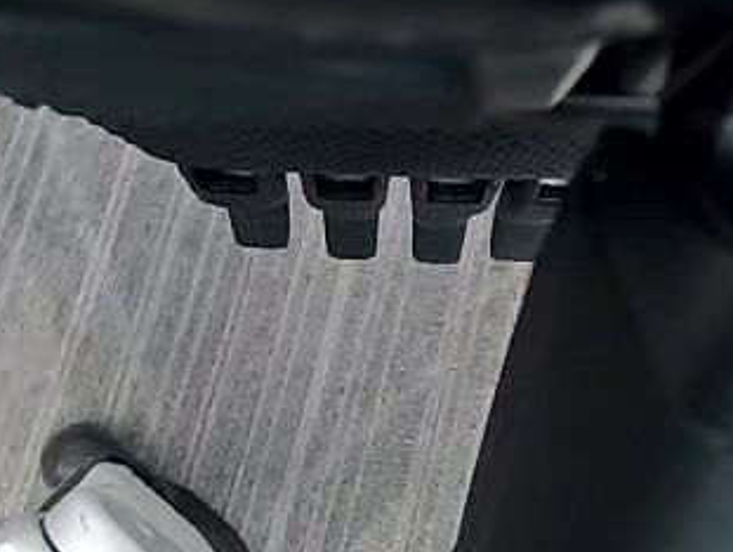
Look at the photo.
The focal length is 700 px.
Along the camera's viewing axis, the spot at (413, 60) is 5 cm out.
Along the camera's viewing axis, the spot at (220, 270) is 62 cm out.
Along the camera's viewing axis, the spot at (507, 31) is 5 cm out.
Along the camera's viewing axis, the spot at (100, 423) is 57 cm out.
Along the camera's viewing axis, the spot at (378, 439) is 64 cm out.
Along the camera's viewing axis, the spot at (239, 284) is 62 cm out.
